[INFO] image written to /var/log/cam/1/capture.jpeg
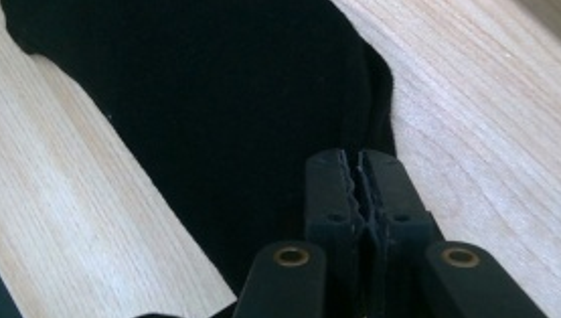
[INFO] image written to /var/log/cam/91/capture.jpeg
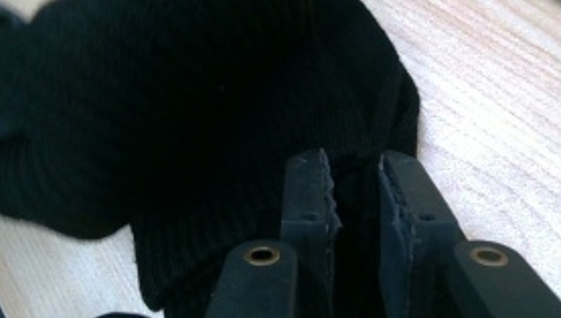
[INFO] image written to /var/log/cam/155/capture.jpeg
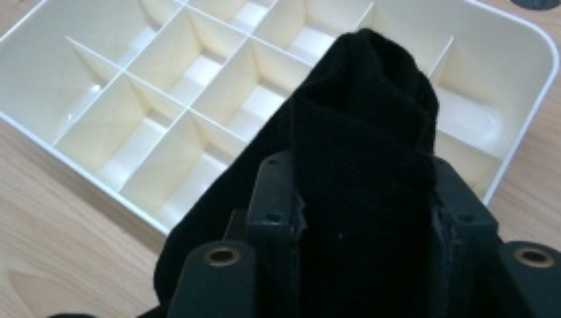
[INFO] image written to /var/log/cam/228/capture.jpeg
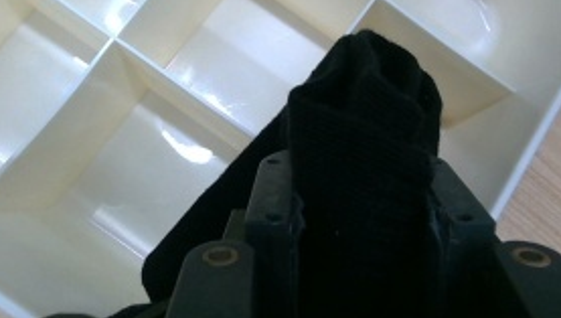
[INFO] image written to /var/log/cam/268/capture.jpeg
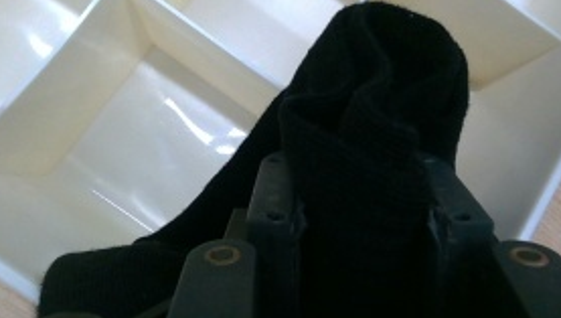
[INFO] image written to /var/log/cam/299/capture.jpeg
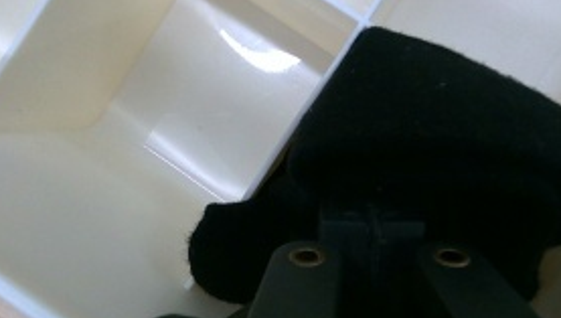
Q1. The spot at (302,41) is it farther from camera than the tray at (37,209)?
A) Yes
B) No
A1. A)

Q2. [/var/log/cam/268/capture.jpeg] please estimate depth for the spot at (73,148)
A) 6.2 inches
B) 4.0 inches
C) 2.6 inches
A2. A)

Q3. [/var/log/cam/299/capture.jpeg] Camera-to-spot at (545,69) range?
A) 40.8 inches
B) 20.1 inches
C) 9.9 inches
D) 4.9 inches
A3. D)

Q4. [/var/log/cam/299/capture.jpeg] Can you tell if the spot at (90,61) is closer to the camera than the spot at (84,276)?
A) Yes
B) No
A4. B)

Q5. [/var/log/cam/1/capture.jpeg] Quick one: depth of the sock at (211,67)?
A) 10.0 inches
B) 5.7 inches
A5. B)

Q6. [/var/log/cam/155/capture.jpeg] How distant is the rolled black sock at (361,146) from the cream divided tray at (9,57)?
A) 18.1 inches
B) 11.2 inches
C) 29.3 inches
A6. B)

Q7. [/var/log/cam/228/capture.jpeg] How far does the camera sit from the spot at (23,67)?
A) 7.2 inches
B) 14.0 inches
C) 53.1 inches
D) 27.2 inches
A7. A)

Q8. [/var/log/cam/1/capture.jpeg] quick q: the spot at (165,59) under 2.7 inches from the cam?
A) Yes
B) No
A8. B)

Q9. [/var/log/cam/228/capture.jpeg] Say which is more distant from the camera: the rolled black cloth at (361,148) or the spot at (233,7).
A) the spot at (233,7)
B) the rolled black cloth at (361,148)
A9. A)

